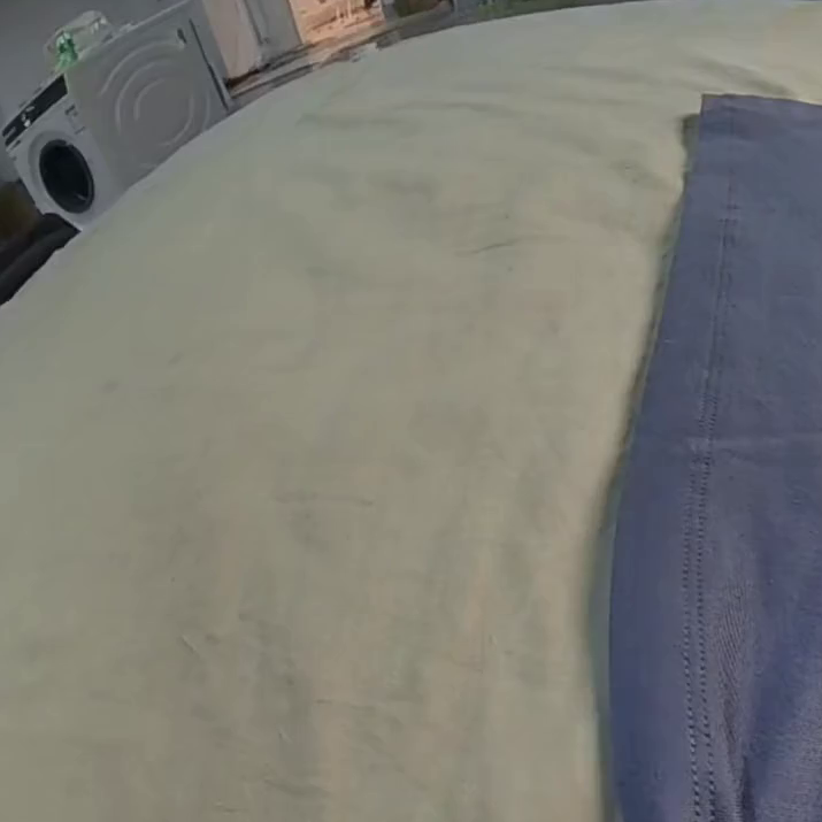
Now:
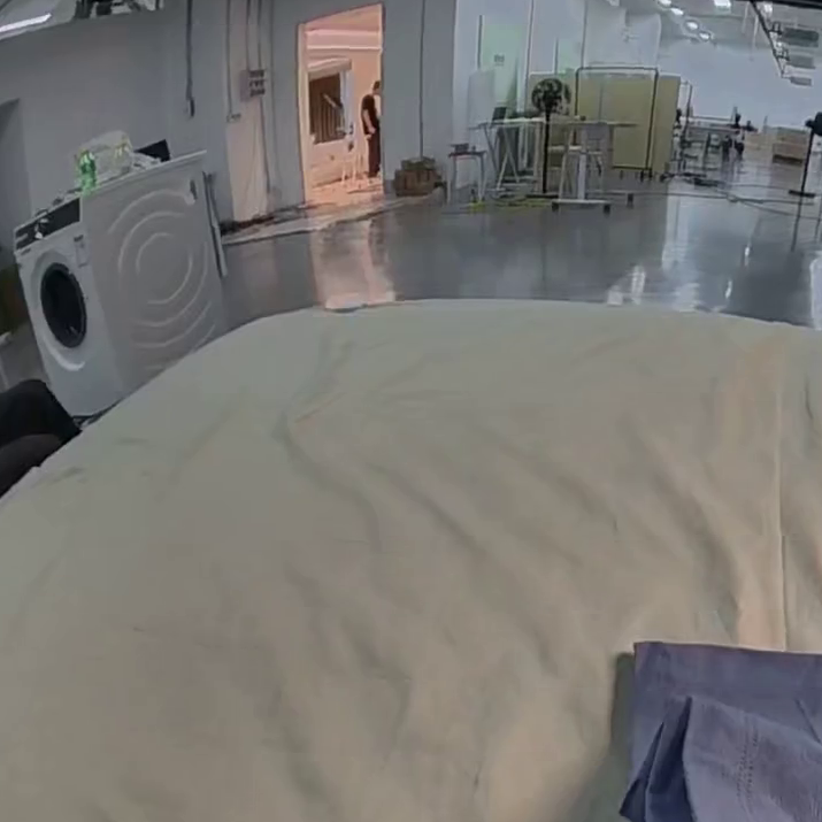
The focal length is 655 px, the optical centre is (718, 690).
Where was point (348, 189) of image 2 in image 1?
[346, 23]
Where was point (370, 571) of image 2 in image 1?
[404, 149]
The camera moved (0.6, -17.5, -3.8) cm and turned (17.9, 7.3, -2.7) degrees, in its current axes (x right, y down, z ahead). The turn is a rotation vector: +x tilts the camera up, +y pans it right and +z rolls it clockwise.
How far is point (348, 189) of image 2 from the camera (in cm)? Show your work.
Same point in image 1: (346, 23)
Lens distortion: too large to triangulate
Depth ≈ 466.1 cm
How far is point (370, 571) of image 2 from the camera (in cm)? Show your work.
Same point in image 1: (404, 149)
Lens distortion: too large to triangulate
Depth ≈ 40.0 cm
